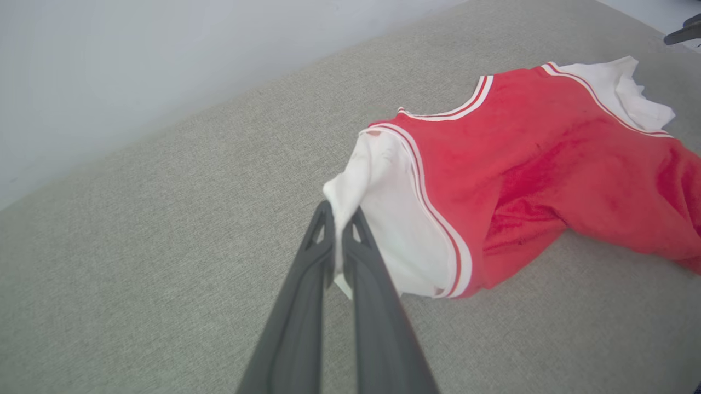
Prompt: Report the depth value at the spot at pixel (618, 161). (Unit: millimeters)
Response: Approx. 236 millimetres

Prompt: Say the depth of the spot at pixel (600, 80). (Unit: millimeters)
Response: Approx. 311 millimetres

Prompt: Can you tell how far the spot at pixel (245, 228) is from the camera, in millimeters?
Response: Approx. 239 millimetres

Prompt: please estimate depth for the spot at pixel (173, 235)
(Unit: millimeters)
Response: Approx. 241 millimetres

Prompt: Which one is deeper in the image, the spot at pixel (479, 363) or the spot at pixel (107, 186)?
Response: The spot at pixel (107, 186)

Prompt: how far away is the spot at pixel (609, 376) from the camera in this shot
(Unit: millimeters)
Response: Approx. 186 millimetres

